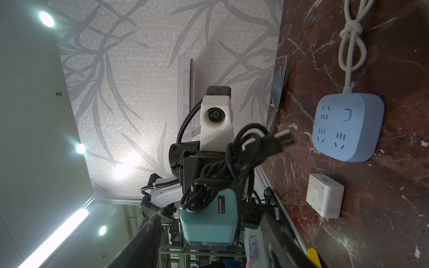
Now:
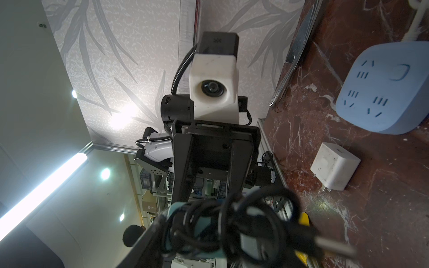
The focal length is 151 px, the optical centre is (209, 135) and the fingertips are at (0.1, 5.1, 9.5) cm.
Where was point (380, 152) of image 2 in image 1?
[356, 178]
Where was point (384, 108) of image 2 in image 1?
[345, 141]
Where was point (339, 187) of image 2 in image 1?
[334, 215]
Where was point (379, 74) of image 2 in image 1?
[334, 116]
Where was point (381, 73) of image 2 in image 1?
[335, 115]
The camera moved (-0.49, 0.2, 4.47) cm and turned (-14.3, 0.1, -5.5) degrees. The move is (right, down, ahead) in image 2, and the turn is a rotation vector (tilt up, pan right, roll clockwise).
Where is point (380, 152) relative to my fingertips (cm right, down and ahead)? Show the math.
In image 1: (356, 178)
Lens distortion: small
With the camera's turn undone = (356, 178) rotated by (14.3, -0.1, 5.5) degrees = (346, 152)
Parallax in x = 346 − 380 = -34 px
Pixels from centre = 346 − 209 = 137 px
Depth = (focal length × move right − pixels from centre × move ahead) ÷ parallax = (151 × (-0.49) − 137 × 4.47) ÷ (-34) = (-73.99 − 612.39) ÷ (-34) = -686.38 ÷ (-34) = 20.2 cm
Right of the camera = (x − centre x) × depth ÷ focal length = (380 − 209) × 20.2 ÷ 151 = 22.9 cm
Down from the camera = (y − centre y) × depth ÷ focal length = (152 − 135) × 20.2 ÷ 151 = 2.3 cm
Offset = (right, down, depth) − fingertips = (22.9, 2.3, 20.2) − (0.1, 5.1, 9.5) = (22.8, -2.8, 10.7) cm
Between the fingers? no
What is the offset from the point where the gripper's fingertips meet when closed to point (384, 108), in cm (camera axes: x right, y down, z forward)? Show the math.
In image 1: (345, 141)
Lens distortion: small
With the camera's turn undone = (345, 141) rotated by (14.3, -0.1, 5.5) degrees = (347, 116)
Parallax in x = 347 − 384 = -37 px
Pixels from centre = 347 − 209 = 138 px
Depth = (focal length × move right − pixels from centre × move ahead) ÷ parallax = (151 × (-0.49) − 138 × 4.47) ÷ (-37) = (-73.99 − 616.86) ÷ (-37) = -690.85 ÷ (-37) = 18.7 cm
Right of the camera ≈ 21.8 cm
Down from the camera ≈ -3.1 cm
Offset = (right, down, depth) − fingertips = (21.8, -3.1, 18.7) − (0.1, 5.1, 9.5) = (21.7, -8.2, 9.2) cm
Between the fingers? no
